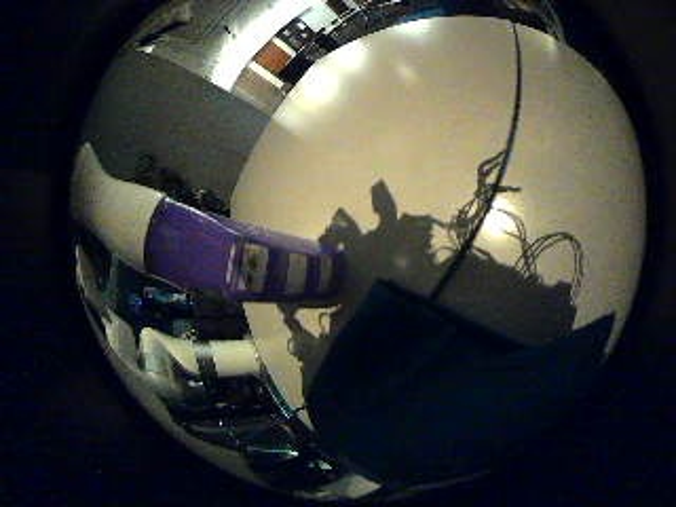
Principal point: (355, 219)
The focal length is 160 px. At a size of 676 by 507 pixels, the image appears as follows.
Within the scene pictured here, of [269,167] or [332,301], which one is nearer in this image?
[332,301]

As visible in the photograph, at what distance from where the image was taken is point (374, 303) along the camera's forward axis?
8.8 centimetres

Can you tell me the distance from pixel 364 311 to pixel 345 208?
0.335 ft

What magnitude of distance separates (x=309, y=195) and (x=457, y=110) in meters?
0.202

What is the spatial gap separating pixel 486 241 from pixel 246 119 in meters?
1.917

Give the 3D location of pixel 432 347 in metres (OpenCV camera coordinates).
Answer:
(0.046, 0.082, 0.073)

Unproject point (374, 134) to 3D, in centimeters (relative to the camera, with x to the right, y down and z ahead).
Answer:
(2.0, -9.5, 17.1)

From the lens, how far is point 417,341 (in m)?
0.078

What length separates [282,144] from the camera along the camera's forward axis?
367 millimetres

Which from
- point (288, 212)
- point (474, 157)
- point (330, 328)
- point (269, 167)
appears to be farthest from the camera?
point (269, 167)

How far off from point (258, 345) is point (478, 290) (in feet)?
1.099

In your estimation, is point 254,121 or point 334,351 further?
point 254,121

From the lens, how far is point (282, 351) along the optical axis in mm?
159

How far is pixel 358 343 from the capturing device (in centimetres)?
8.7

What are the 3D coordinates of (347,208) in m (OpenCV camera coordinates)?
(-0.011, -0.008, 0.162)

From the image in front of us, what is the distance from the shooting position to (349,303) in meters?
0.125

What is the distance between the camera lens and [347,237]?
14.9 centimetres

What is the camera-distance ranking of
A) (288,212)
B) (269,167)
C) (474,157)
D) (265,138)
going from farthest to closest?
(265,138) > (269,167) > (288,212) > (474,157)

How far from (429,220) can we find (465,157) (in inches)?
2.34

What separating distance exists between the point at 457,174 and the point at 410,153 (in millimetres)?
48

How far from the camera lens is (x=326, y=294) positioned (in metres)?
0.127

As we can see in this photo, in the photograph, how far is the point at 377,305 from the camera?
8.7 cm

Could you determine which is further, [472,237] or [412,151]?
[412,151]
